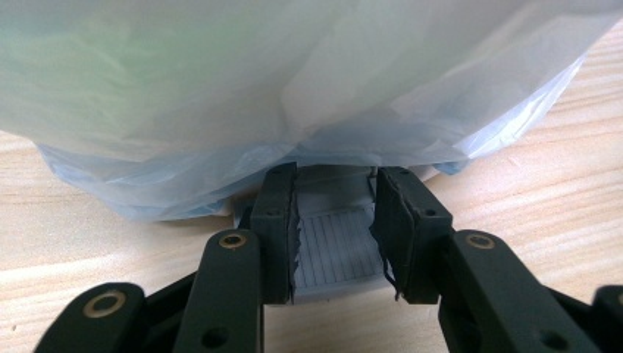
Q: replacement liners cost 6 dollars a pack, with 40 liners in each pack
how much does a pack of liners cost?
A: 6 dollars
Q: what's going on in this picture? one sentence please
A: a black gripper's two jaws are on either side of a grey ribbed piece, with a see-through plastic bag draped above it and a light wood-grain surface below.
Q: Distance of the hanging bag located at (x=294, y=75) relative to the grey ribbed pedal located at (x=334, y=255)?
A: 55 mm.
Q: What's the distance to the hanging bag located at (x=294, y=75) from the camera position?
A: 71 mm.
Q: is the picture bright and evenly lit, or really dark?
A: fairly bright, with soft shadows
Q: How much further from the lens than the grey ribbed pedal located at (x=334, y=255) is the surface at (x=601, y=155)?
A: 51 mm.
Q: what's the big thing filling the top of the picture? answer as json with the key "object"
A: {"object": "translucent plastic bag"}
